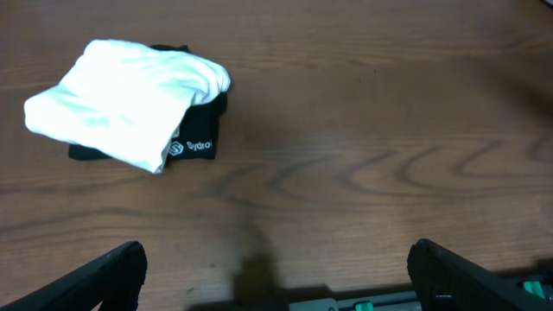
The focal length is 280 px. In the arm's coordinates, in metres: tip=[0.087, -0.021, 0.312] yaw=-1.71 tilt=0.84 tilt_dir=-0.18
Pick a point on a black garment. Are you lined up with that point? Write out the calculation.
Black garment: pixel (194, 143)
Where the gripper would land if it went straight down: (267, 266)
Gap right in the image ~ -0.111 m
Gap up in the image ~ 0.168 m
Image right, in the arm's axes = (cos(yaw), sin(yaw)) = (cos(-1.71), sin(-1.71)) = (-0.139, -0.990)
Image up, in the arm's axes = (-sin(yaw), cos(yaw)) = (0.990, -0.139)
Move = gap right * image right + gap up * image up = -0.111 * (-0.139, -0.990) + 0.168 * (0.990, -0.139) = (0.182, 0.087) m
Target = tip + move = (0.087, -0.021) + (0.182, 0.087) = (0.269, 0.066) m
Distance to move = sqrt(0.182**2 + 0.087**2) = 0.202 m
Lined up (within 0.02 m)? 0.202 >= 0.02, so no
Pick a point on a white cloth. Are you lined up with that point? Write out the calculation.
White cloth: pixel (112, 111)
Where the gripper would land if it went straight down: (267, 266)
Gap right in the image ~ -0.222 m
Gap up in the image ~ 0.199 m
Image right, in the arm's axes = (cos(yaw), sin(yaw)) = (cos(-1.71), sin(-1.71)) = (-0.139, -0.990)
Image up, in the arm's axes = (-sin(yaw), cos(yaw)) = (0.990, -0.139)
Move = gap right * image right + gap up * image up = -0.222 * (-0.139, -0.990) + 0.199 * (0.990, -0.139) = (0.228, 0.192) m
Target = tip + move = (0.087, -0.021) + (0.228, 0.192) = (0.315, 0.171) m
Distance to move = sqrt(0.228**2 + 0.192**2) = 0.298 m
Lined up (within 0.02 m)? 0.298 >= 0.02, so no
